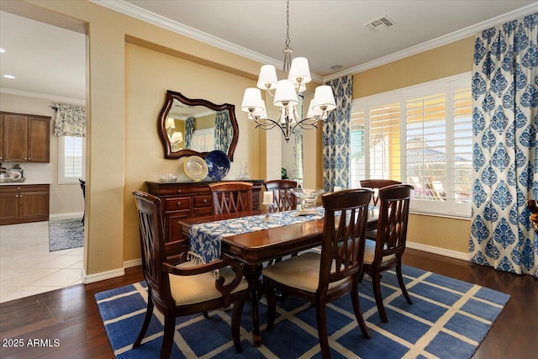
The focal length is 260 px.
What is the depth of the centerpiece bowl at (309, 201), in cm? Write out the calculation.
Endpoints: (292, 192), (323, 192)
Actual span: about 28.3 cm
Span in pixels = 323 - 292 = 31 px
Distance = focal length * actual span / span in pixels = 260 * 28.3 / 31 = 237.4 cm
